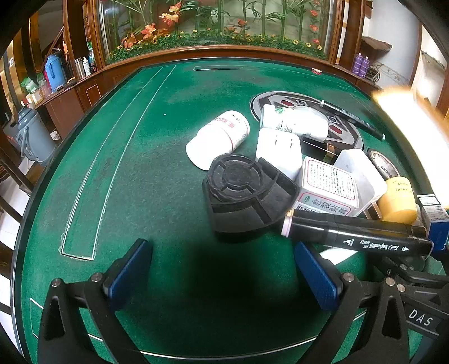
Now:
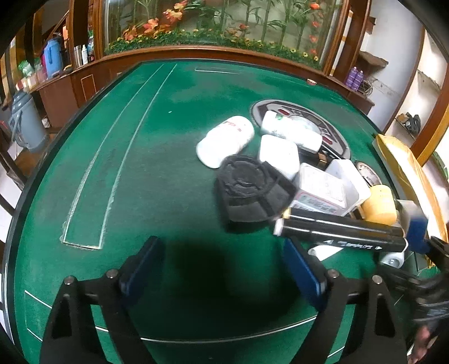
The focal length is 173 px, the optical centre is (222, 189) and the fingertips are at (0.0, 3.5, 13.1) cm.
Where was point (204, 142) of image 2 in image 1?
[193, 142]
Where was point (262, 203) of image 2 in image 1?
[257, 208]
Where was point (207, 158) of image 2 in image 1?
[200, 159]
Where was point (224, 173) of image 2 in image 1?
[212, 175]
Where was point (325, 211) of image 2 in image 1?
[335, 212]
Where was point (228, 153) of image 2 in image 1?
[219, 152]
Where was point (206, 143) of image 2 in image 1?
[196, 143]
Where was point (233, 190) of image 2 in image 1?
[221, 195]
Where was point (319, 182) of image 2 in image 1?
[326, 179]
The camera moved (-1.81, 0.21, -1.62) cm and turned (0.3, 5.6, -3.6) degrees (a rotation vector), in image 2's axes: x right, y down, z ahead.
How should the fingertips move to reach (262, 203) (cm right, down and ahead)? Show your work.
Same point in image 1: (257, 208)
Lens distortion: small
Without the rotation = (257, 208) rotated by (-0.3, -5.6, 3.6) degrees = (238, 210)
Disparity in x = 238 − 262 = -24 px
Pixels from centre = 238 − 222 = 16 px
Depth = (focal length × move right − pixels from centre × move ahead) ÷ disparity = (173 × (-1.81) − 16 × (-1.62)) ÷ (-24) = (-313.13 − (-25.92)) ÷ (-24) = -287.21 ÷ (-24) = 12.0 cm
Right of the camera = (x − centre x) × depth ÷ focal length = (262 − 222) × 12.0 ÷ 173 = 2.8 cm
Down from the camera = (y − centre y) × depth ÷ focal length = (203 − 189) × 12.0 ÷ 173 = 1.0 cm
Offset = (right, down, depth) − fingertips = (2.8, 1.0, 12.0) − (0.0, 3.5, 13.1) = (2.8, -2.5, -1.1) cm
Between the fingers? no
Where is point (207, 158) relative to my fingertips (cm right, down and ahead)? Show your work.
Same point in image 1: (200, 159)
Lens distortion: small
Without the rotation = (200, 159) rotated by (-0.3, -5.6, 3.6) degrees = (185, 158)
Disparity in x = 185 − 207 = -22 px
Pixels from centre = 185 − 222 = -37 px
Depth = (focal length × move right − pixels from centre × move ahead) ÷ disparity = (173 × (-1.81) − (-37) × (-1.62)) ÷ (-22) = (-313.13 − 59.94) ÷ (-22) = -373.07 ÷ (-22) = 17.0 cm
Right of the camera = (x − centre x) × depth ÷ focal length = (207 − 222) × 17.0 ÷ 173 = -1.5 cm
Down from the camera = (y − centre y) × depth ÷ focal length = (158 − 189) × 17.0 ÷ 173 = -3.0 cm
Offset = (right, down, depth) − fingertips = (-1.5, -3.0, 17.0) − (0.0, 3.5, 13.1) = (-1.5, -6.5, 3.9) cm
Between the fingers? no
